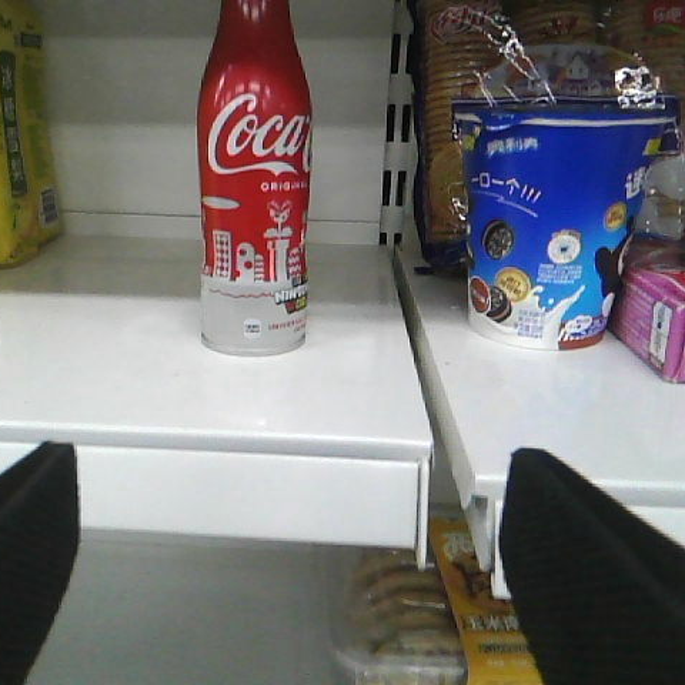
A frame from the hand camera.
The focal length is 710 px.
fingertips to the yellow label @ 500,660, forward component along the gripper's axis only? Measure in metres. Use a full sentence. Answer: The approach depth from the fingertips to the yellow label @ 500,660 is about 0.220 metres.
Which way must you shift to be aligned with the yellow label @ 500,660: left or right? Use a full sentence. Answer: To line up with the yellow label @ 500,660, the gripper must shift right.
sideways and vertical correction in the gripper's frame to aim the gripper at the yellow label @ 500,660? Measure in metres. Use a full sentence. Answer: The sideways and vertical offset from the gripper's axis to the yellow label @ 500,660 is 0.125 metres right and 0.272 metres down.
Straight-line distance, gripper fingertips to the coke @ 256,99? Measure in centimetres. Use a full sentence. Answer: Right now, the coke @ 256,99 is 21.3 centimetres from the gripper tips.
